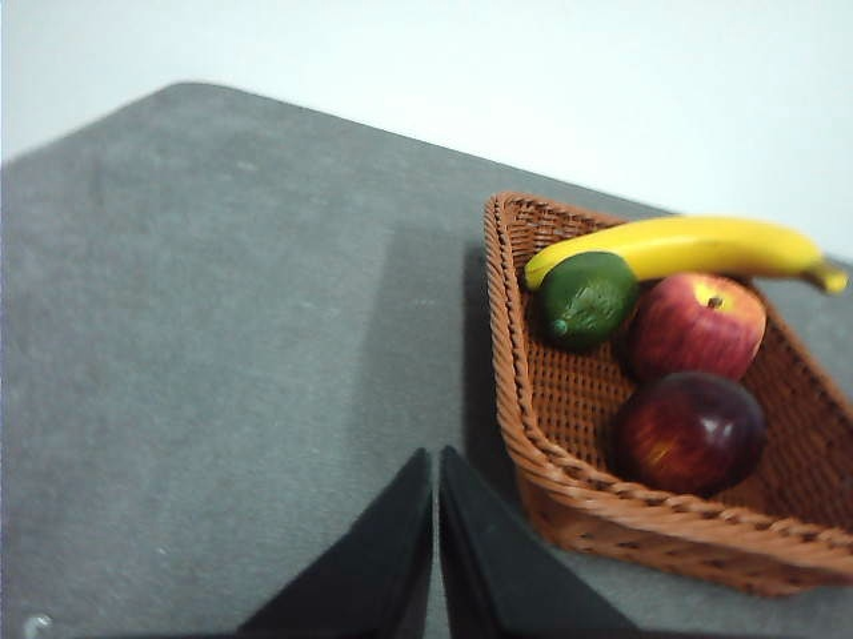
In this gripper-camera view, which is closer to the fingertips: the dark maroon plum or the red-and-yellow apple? dark maroon plum
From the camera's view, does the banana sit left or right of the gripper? right
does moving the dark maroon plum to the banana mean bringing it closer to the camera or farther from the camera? farther
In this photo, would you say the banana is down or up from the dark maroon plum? up
